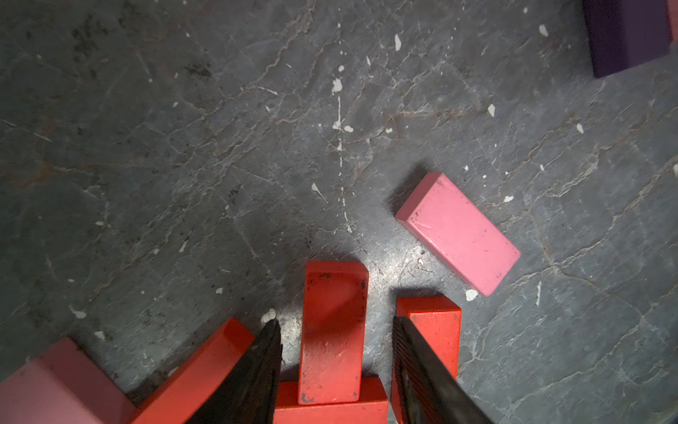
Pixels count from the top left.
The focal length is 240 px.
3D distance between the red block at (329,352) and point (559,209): 0.144 m
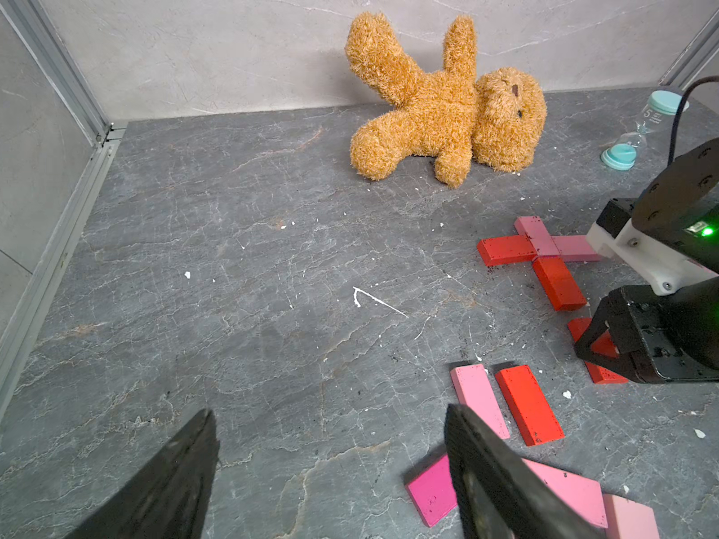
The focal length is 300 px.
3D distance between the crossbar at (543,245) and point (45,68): 0.748 m
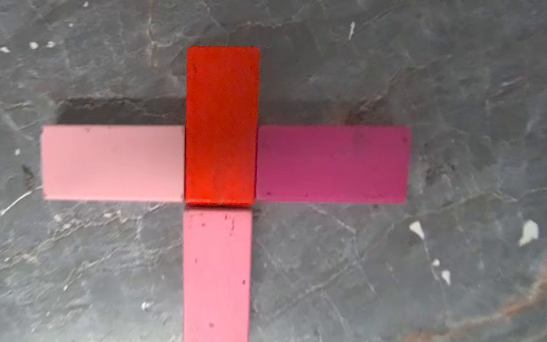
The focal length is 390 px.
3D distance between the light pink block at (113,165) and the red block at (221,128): 0.047 m
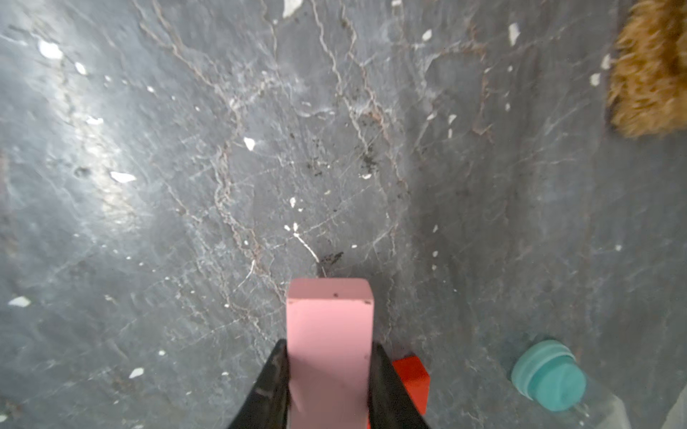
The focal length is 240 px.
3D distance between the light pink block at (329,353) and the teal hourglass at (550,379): 0.167 m
